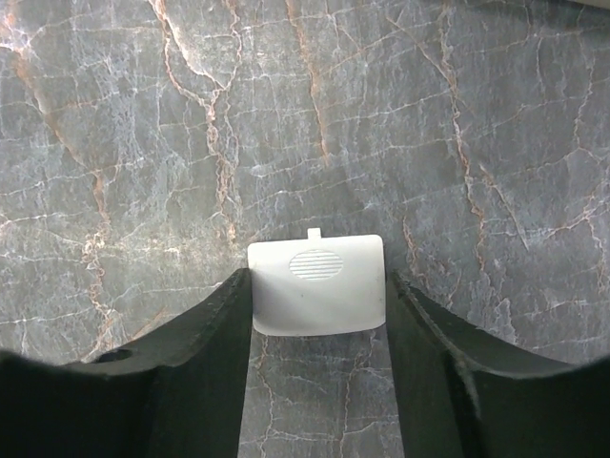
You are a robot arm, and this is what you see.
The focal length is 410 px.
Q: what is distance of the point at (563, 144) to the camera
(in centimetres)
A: 14.3 cm, roughly.
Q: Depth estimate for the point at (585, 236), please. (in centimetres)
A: It's roughly 14.6 cm from the lens.
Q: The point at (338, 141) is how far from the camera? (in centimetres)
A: It's 14.7 cm away.
